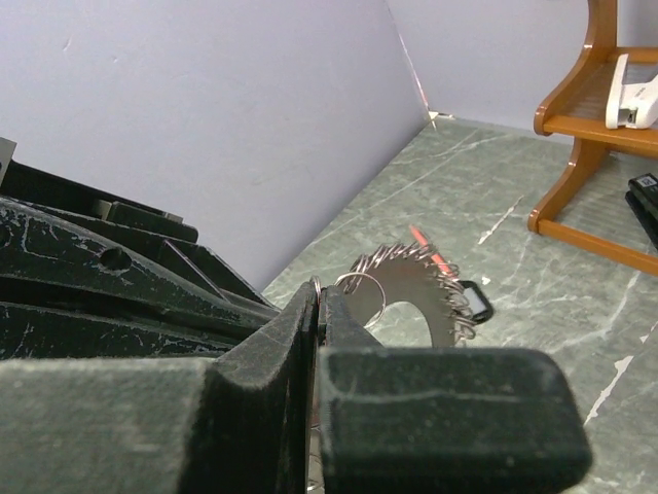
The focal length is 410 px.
Depth to pixel (x=77, y=313), please.
Answer: The depth of pixel (x=77, y=313) is 0.131 metres.
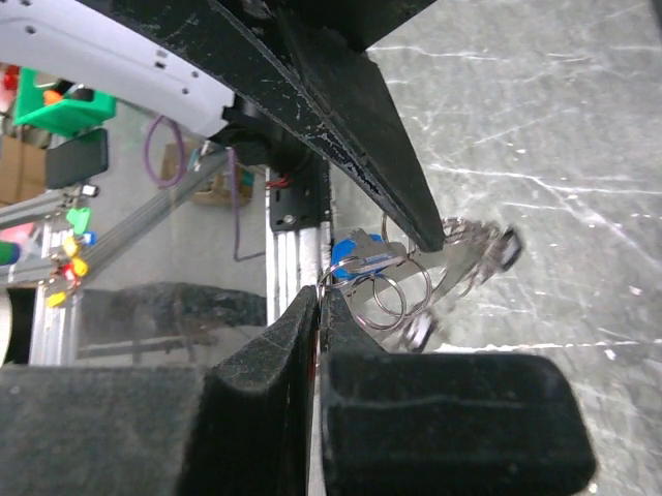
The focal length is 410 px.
Depth to pixel (x=112, y=181), please.
Answer: The depth of pixel (x=112, y=181) is 0.682 metres.
